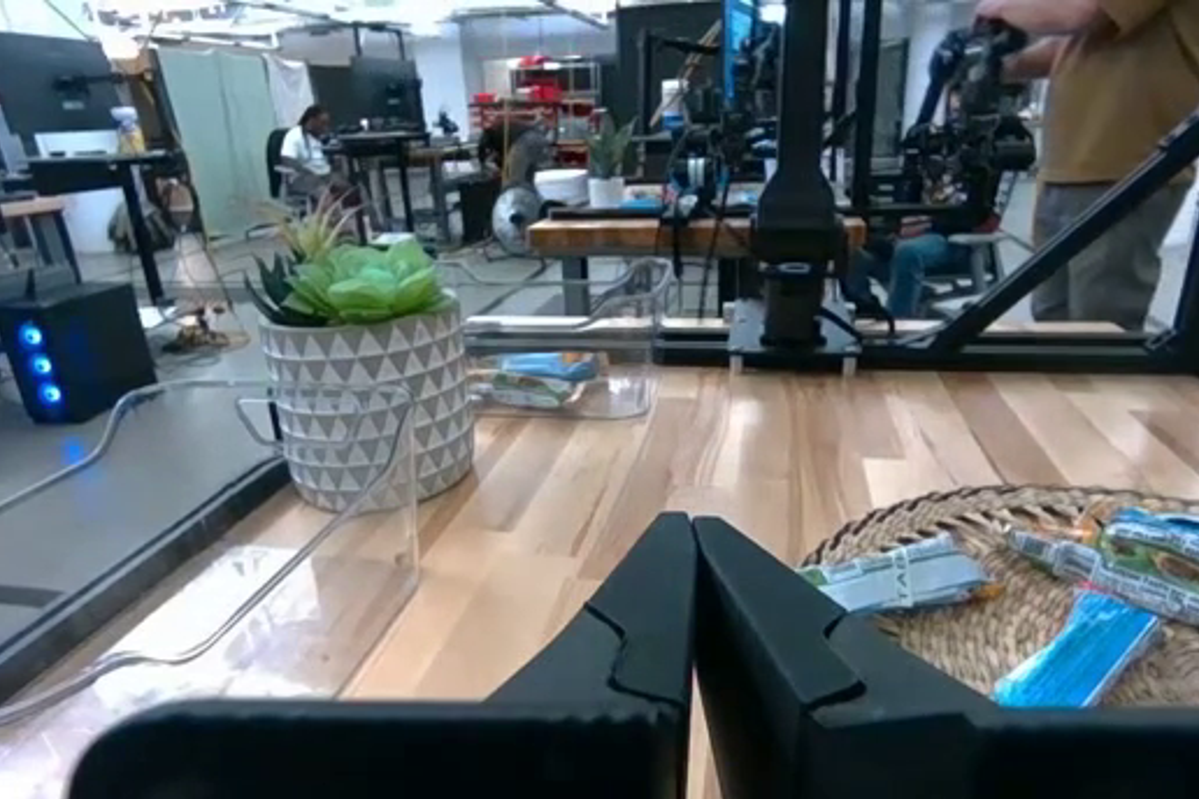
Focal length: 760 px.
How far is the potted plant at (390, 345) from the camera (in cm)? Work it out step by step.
Physical size ≈ 12.3 cm
Edges: (270, 373), (460, 329)
Size in pixels = √((460 - 270)² + (373 - 329)²) = 195 px
Depth = focal length · physical size / size in pixels = 760 · 12.3 / 195 = 47.9 cm
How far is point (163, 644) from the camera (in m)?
0.378
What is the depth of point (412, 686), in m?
0.346
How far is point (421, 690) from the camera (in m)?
0.344
